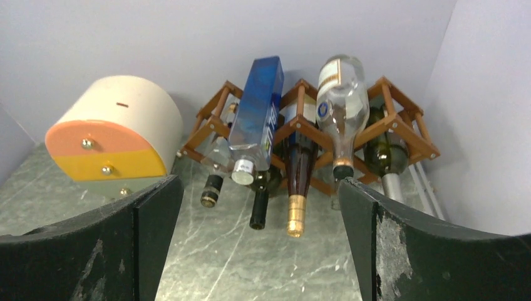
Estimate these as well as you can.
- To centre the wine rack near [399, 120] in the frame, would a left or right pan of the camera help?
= right
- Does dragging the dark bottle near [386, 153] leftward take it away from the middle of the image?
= no
